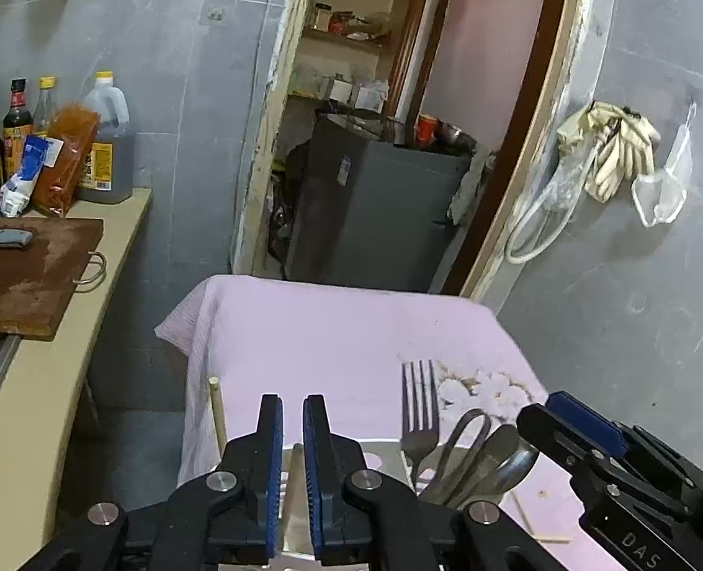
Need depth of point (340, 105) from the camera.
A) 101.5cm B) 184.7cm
B
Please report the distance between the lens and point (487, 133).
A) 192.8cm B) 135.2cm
B
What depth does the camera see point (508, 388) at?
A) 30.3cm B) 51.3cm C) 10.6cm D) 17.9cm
B
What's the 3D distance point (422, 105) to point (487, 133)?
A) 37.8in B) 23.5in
B
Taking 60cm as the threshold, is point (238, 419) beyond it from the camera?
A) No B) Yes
A
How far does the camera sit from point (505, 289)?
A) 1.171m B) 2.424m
A
